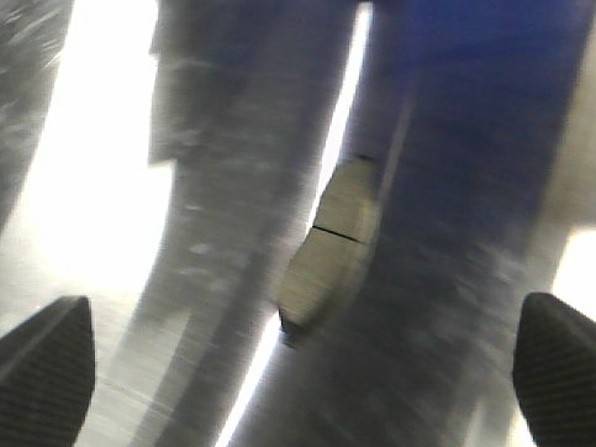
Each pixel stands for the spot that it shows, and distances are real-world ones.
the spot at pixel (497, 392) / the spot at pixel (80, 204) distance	0.258 meters
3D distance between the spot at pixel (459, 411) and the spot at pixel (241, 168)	0.183 meters
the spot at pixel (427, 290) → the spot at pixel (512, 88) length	0.145 meters
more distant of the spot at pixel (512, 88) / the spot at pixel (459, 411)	The spot at pixel (512, 88)
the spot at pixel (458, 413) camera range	0.291 meters
